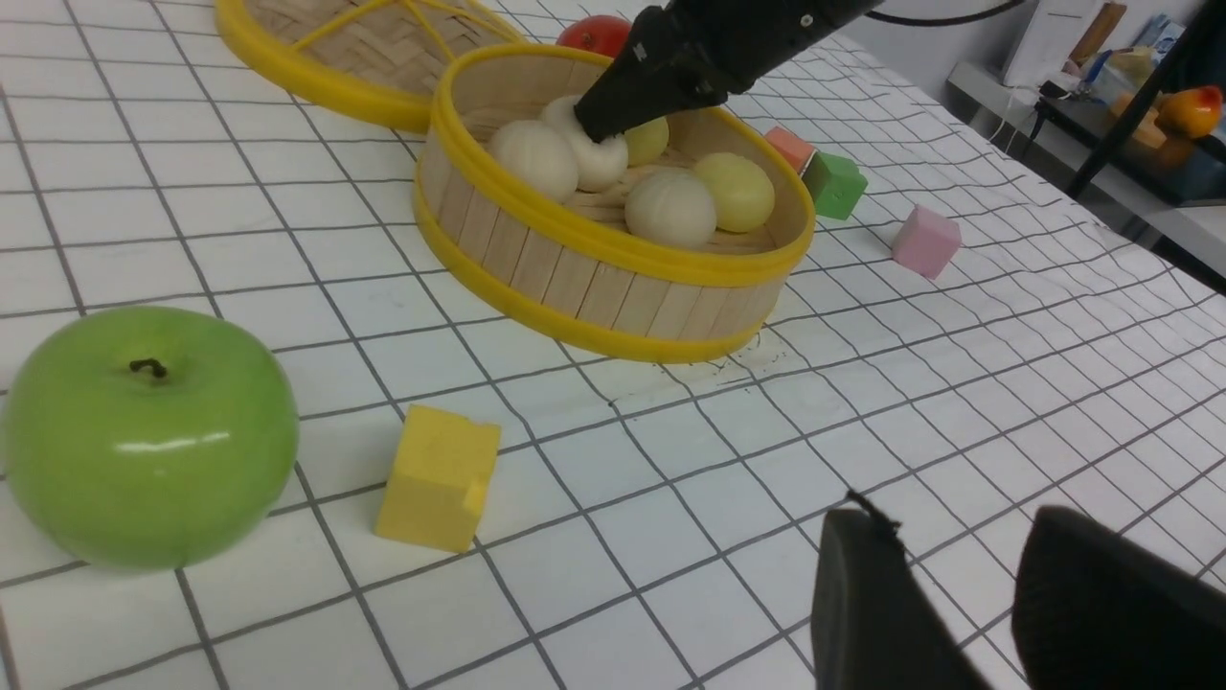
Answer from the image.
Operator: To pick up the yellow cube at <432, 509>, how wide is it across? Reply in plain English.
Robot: The real-world width of the yellow cube at <432, 509> is close to 0.034 metres.
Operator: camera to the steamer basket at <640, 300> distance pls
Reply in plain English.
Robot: The picture puts the steamer basket at <640, 300> at a depth of 0.409 metres.
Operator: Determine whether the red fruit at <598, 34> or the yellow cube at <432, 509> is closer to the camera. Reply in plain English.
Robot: For the red fruit at <598, 34> versus the yellow cube at <432, 509>, closer to the camera is the yellow cube.
